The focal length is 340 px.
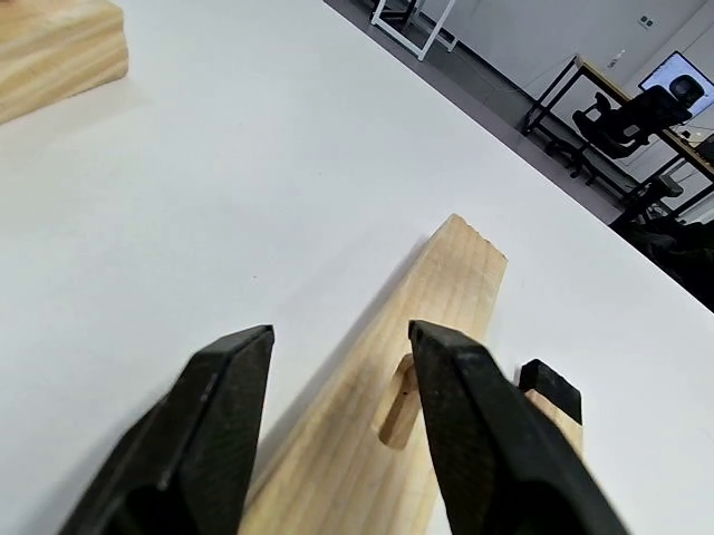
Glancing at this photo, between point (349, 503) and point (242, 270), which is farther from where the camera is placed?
point (242, 270)

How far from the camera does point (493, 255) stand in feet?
0.609

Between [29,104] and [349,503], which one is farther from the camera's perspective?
[29,104]

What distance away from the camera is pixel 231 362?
7.1 cm

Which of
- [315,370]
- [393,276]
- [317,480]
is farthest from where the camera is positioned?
[393,276]

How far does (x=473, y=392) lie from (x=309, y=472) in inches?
2.07

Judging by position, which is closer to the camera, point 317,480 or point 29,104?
point 317,480

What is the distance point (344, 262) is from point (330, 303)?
25mm

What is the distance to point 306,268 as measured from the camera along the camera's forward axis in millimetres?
146

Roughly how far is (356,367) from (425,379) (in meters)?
0.030

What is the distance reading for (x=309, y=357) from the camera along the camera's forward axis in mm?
123

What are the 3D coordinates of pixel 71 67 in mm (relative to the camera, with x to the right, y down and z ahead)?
(-119, -95, 140)

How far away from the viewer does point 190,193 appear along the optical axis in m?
0.143

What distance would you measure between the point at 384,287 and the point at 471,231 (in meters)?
0.069

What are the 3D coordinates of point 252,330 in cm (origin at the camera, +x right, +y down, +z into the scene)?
(-2.8, 1.0, 9.3)

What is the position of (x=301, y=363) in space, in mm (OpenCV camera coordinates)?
(-19, 26, 121)

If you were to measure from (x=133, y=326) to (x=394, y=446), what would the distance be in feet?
0.294

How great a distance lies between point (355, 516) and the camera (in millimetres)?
89

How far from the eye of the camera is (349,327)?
0.453 feet

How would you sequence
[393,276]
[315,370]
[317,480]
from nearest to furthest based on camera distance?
[317,480], [315,370], [393,276]

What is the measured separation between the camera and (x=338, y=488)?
3.58 inches

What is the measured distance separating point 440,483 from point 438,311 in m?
0.078

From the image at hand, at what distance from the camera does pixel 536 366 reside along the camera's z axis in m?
0.157
